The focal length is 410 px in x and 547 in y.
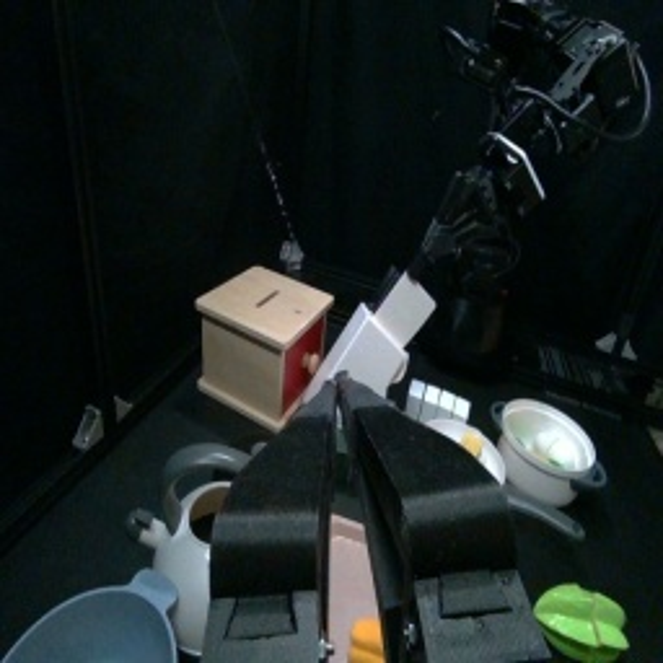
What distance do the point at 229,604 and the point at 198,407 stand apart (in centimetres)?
54.7

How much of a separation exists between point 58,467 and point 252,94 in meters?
0.544

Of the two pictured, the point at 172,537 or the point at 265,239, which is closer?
the point at 172,537

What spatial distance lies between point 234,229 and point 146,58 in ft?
0.967

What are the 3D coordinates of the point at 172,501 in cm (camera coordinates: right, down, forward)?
(-13.7, 10.7, 34.7)

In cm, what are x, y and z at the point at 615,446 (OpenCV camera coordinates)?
(46.9, 13.9, 66.6)

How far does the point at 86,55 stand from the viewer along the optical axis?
408mm

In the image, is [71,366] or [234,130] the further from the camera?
[234,130]

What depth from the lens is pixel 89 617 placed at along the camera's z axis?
31.3 centimetres

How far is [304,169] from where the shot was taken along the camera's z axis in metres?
0.989

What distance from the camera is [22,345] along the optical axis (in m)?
0.399

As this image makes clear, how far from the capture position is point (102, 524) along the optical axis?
1.413 ft

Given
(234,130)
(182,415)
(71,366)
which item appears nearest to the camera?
(71,366)

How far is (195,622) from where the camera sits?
0.332 meters

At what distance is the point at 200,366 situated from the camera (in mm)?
657

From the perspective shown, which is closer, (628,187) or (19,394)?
(19,394)

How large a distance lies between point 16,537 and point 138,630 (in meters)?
0.182

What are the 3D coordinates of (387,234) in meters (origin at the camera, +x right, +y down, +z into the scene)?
(0.134, -0.185, 0.990)

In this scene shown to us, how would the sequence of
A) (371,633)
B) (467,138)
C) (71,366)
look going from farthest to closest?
1. (467,138)
2. (71,366)
3. (371,633)

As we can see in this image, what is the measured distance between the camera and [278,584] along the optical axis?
69mm

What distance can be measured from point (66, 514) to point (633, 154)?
1032 mm

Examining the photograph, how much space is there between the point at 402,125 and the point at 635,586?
2.440ft

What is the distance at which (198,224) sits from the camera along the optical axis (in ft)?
2.100
